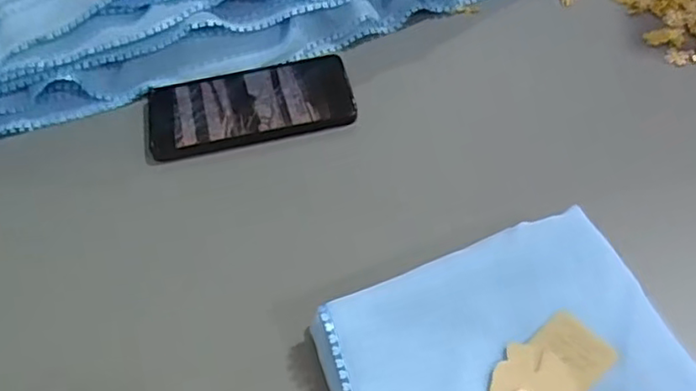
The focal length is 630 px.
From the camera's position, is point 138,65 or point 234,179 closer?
point 234,179

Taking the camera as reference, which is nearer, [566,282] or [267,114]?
[566,282]

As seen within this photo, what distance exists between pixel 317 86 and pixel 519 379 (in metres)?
0.29

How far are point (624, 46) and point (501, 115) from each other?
0.12 meters

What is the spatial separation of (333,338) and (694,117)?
357 mm

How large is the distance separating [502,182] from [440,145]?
66 mm

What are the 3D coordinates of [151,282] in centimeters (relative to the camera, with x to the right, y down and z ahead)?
(-13.0, 5.8, 41.8)

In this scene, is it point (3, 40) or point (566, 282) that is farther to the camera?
point (3, 40)

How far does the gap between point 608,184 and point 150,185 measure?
0.37m

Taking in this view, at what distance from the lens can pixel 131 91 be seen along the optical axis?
0.54 m

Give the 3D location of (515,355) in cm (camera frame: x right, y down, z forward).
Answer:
(9.5, 9.1, 35.7)

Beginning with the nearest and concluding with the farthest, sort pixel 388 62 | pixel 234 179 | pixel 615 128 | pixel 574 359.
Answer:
1. pixel 574 359
2. pixel 234 179
3. pixel 615 128
4. pixel 388 62

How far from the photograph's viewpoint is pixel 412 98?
1.953 ft

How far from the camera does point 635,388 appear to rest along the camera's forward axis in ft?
1.12

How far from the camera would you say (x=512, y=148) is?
0.57m

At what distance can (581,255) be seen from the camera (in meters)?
0.38

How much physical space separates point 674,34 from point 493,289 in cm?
31.3

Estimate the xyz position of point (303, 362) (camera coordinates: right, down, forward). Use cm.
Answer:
(-2.7, 10.2, 38.6)

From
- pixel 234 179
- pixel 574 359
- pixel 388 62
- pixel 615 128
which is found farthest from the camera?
pixel 388 62

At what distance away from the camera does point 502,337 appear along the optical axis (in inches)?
14.28

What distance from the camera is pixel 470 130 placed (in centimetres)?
58.5

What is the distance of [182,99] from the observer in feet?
1.71

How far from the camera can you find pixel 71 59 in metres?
0.51
